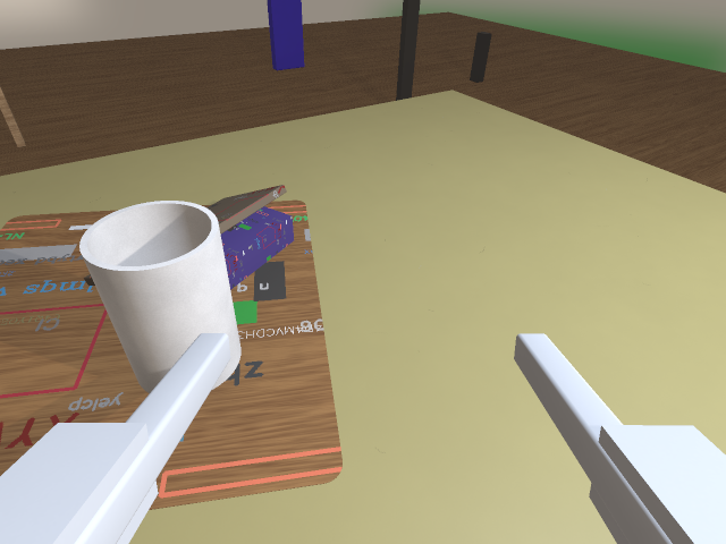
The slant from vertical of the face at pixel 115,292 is 1 deg.
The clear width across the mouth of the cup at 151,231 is 6.1 centimeters.
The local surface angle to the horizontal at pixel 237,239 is 0 deg.
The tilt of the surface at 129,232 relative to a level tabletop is 89 deg.
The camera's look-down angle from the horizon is 38 deg.
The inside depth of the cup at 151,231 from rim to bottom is 9.4 centimeters.
